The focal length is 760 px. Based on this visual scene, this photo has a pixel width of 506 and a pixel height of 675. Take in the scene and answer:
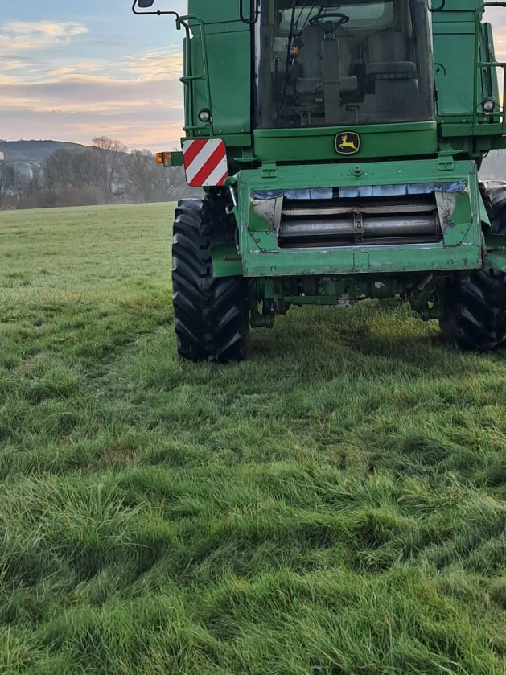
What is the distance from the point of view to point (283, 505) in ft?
11.1

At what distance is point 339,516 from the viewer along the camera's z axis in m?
3.23

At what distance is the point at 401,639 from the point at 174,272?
4114 mm

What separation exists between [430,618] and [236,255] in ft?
12.2

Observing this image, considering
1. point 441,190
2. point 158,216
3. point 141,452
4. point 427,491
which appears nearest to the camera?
point 427,491

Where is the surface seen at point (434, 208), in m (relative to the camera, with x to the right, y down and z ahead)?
(1.30, -0.92, 5.33)

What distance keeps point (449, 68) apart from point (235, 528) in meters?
4.42

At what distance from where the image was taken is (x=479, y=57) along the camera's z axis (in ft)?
20.1

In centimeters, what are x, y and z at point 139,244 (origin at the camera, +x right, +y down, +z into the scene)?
(-319, -265, 2163)

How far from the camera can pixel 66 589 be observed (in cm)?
297

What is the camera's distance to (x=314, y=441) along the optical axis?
4295 millimetres

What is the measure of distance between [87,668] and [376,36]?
492 cm

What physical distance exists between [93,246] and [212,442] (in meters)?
17.9

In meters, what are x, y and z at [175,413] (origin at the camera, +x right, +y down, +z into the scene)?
(-0.49, 0.48, 4.95)

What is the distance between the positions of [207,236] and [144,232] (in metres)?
22.0

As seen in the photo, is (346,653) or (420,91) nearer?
(346,653)

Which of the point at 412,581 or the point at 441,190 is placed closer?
the point at 412,581

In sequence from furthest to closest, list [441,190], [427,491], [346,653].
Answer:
[441,190]
[427,491]
[346,653]

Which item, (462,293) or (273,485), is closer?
(273,485)

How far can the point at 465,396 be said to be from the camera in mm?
4787

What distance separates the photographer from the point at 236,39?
20.3 feet

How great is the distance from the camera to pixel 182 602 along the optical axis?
269 cm

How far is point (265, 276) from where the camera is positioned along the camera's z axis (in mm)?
5340
